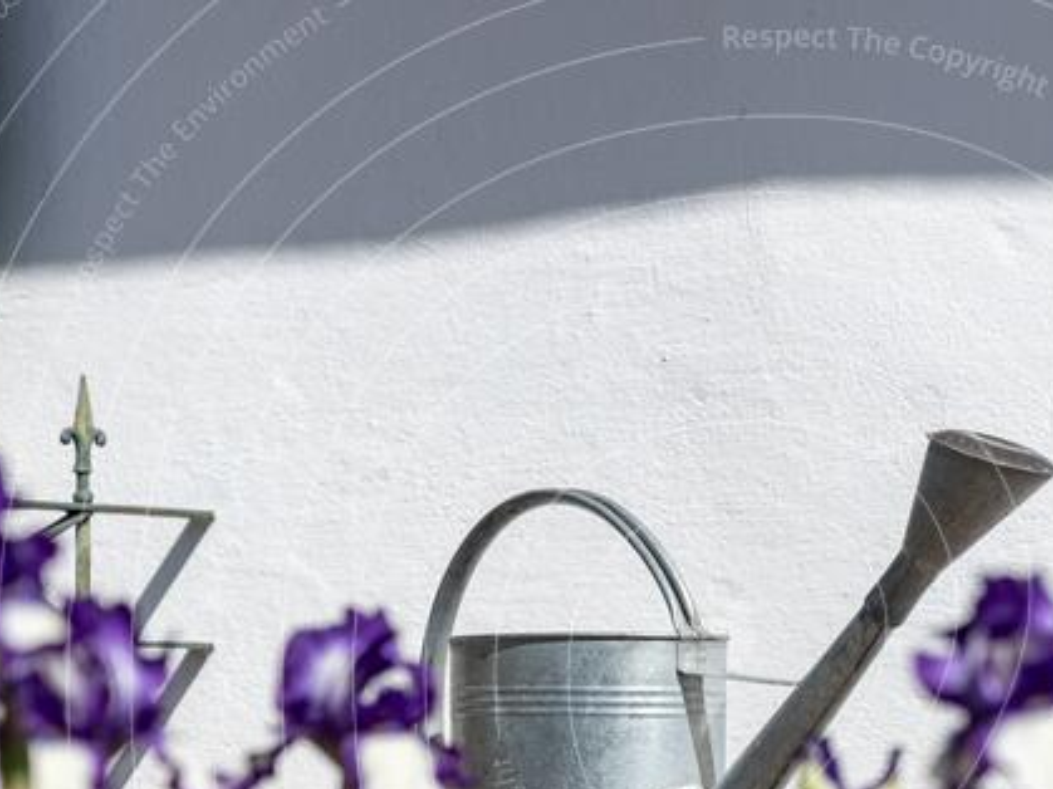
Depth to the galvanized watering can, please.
about 3.23 m

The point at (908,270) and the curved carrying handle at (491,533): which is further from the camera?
the point at (908,270)

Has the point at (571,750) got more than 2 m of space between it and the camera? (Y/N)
Y

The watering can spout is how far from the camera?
about 3.12 m

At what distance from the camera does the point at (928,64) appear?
about 4.34 m

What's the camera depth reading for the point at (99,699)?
about 1.58 m

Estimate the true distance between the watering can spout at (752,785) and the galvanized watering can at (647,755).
about 0.14 m

